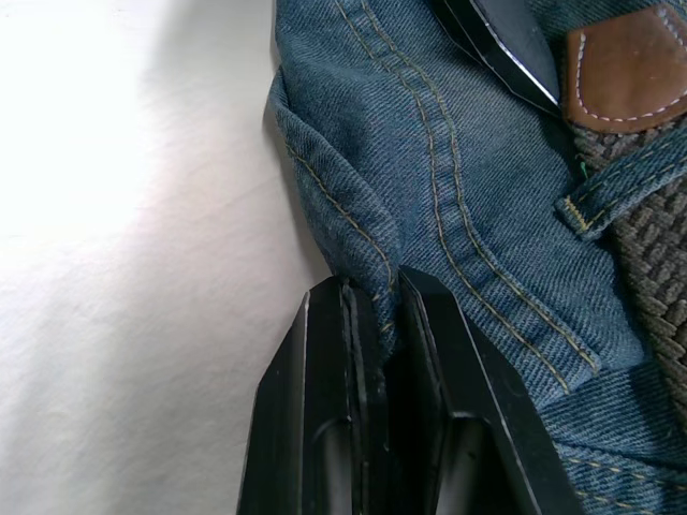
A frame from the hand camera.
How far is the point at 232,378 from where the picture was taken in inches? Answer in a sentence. From where the picture was taken, the point at 232,378 is about 3.7 inches away.
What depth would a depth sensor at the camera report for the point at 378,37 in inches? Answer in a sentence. The estimated depth of the point at 378,37 from the camera is 4.9 inches.
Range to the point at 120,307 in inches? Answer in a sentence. The estimated depth of the point at 120,307 from the camera is 3.9 inches.
